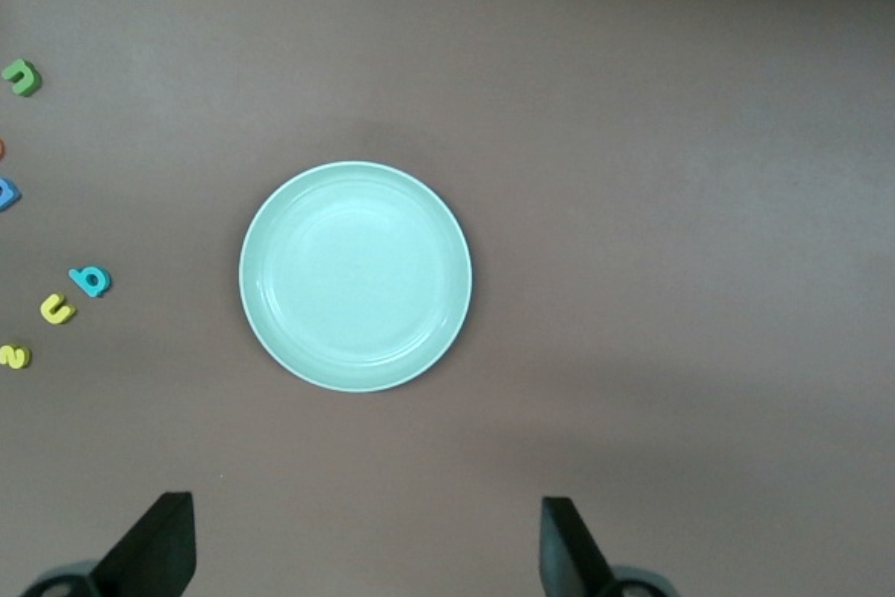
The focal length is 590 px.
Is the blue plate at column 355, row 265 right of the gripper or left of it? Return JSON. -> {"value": "left"}
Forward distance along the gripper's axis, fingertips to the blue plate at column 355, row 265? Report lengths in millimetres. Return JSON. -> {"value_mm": 364}
